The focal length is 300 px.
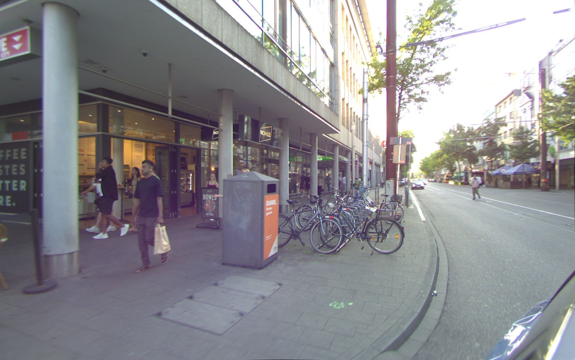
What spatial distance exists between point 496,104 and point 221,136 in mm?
75347

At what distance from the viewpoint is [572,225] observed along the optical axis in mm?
9283

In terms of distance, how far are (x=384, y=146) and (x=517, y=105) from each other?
179ft

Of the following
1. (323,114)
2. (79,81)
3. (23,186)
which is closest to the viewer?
(79,81)

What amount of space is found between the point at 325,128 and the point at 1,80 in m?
12.1

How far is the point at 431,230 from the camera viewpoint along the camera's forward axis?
8.43m

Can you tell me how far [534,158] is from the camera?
39985 mm

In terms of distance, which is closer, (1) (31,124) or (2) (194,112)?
(2) (194,112)

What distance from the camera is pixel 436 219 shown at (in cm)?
1132

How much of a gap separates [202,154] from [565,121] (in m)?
28.8

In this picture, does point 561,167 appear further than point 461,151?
No

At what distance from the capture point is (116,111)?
9529mm

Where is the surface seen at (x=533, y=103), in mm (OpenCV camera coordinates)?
(38967, -10962, 46291)

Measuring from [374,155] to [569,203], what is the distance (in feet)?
79.0

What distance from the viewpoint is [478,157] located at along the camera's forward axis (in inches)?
2611

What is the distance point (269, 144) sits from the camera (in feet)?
34.6

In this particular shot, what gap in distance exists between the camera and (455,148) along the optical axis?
69314mm

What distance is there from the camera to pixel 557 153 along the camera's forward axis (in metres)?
33.6

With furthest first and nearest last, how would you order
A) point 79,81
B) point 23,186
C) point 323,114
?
point 23,186, point 323,114, point 79,81

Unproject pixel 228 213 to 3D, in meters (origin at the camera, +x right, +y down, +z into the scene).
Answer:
(-0.92, 0.60, 5.01)

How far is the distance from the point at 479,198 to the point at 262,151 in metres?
16.2

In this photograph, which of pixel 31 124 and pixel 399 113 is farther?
pixel 399 113

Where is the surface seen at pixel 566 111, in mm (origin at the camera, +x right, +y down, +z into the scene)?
(23408, -5221, 24647)
